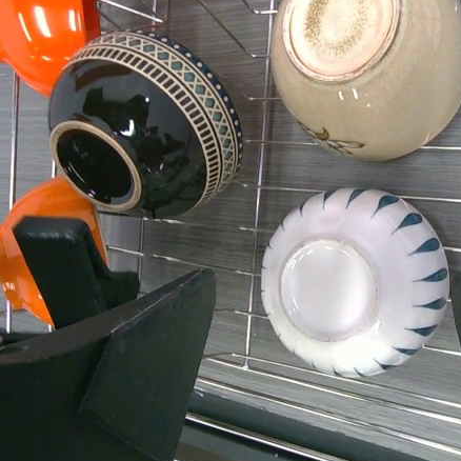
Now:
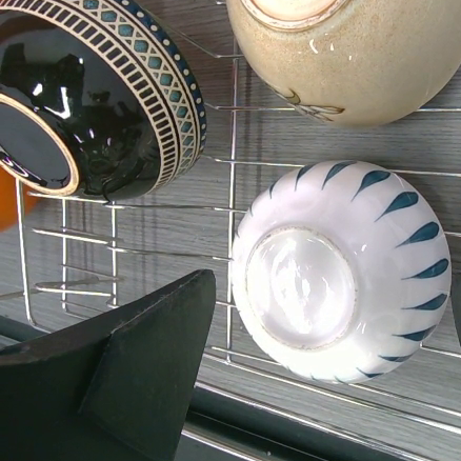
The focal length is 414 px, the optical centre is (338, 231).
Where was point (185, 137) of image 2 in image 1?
[227, 164]
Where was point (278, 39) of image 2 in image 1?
[318, 89]
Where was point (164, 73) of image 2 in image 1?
[216, 111]
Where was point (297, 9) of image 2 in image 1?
[335, 67]
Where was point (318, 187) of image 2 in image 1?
[343, 207]
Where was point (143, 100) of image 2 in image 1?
[199, 132]
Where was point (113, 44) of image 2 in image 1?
[179, 87]
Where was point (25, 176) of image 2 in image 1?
[92, 195]
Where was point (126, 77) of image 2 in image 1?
[188, 113]
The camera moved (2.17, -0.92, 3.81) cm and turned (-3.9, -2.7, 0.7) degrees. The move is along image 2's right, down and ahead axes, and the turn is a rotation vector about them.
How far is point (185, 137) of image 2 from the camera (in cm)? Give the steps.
Match in image 1: (227, 164)
Lens distortion: small
With the camera's turn undone = (227, 164) rotated by (3.9, 2.7, -0.7) degrees = (245, 137)
Shift in x = 245 − 185 = 60 px
Pixels from centre = 245 − 338 = -93 px
Depth = (focal length × move right − pixels from centre × move ahead) / shift = (414 × 2.17 − (-93) × 3.81) / 60 = (898.38 − (-354.33)) / 60 = 1252.71 / 60 = 20.9 cm
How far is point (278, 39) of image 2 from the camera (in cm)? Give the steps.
Match in image 1: (318, 89)
Lens distortion: small
With the camera's turn undone = (318, 89) rotated by (3.9, 2.7, -0.7) degrees = (335, 57)
Shift in x = 335 − 278 = 57 px
Pixels from centre = 335 − 338 = -3 px
Depth = (focal length × move right − pixels from centre × move ahead) / shift = (414 × 2.17 − (-3) × 3.81) / 57 = (898.38 − (-11.43)) / 57 = 909.81 / 57 = 16.0 cm
